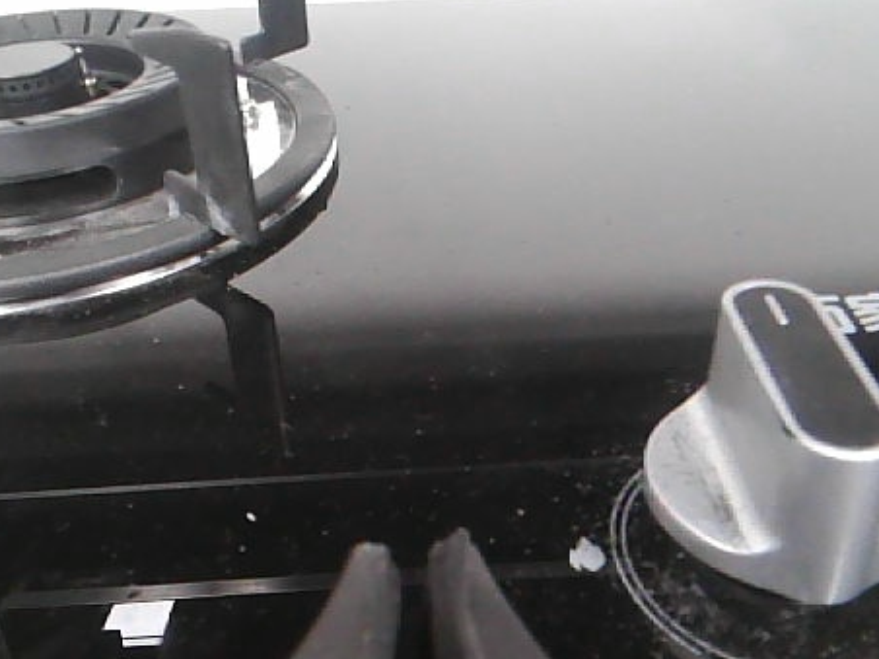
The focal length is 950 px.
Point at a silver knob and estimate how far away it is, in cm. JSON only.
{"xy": [782, 477], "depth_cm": 13.5}
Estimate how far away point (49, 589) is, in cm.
17.0
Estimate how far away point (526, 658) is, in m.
0.078
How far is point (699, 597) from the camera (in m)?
0.157
